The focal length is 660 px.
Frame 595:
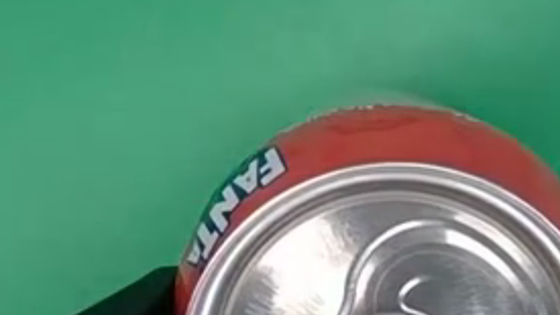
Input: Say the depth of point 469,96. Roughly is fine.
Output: I'd say 213 millimetres.
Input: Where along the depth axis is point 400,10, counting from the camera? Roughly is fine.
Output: Depth: 215 millimetres.
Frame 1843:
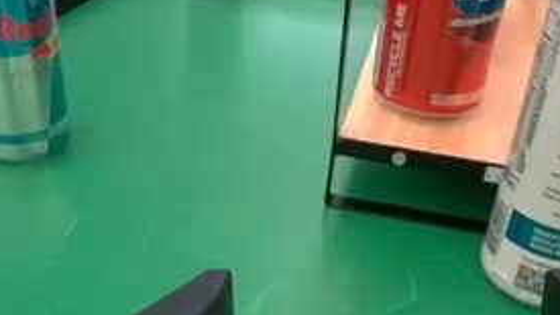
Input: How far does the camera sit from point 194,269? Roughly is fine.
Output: Estimated at 318 millimetres.
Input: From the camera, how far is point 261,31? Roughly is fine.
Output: Point 261,31 sits about 592 millimetres away.
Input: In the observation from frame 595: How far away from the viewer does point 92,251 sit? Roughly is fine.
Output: Its depth is about 217 millimetres.
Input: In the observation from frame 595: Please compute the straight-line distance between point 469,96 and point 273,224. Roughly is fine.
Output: Around 142 millimetres.
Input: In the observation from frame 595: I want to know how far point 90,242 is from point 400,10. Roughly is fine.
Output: Close to 126 millimetres.
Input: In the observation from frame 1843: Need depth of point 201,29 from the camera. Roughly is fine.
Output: Maybe 585 millimetres.
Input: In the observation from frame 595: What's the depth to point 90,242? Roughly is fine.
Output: Its depth is about 217 millimetres.
